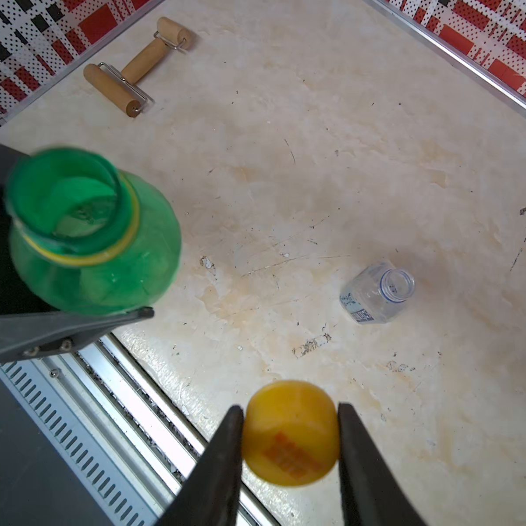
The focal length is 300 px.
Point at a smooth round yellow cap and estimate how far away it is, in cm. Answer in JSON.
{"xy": [290, 428], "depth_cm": 8.1}
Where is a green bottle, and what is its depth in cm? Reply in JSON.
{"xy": [94, 238], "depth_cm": 10.6}
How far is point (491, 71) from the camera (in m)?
0.564
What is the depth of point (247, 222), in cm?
46.0
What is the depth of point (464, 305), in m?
0.437
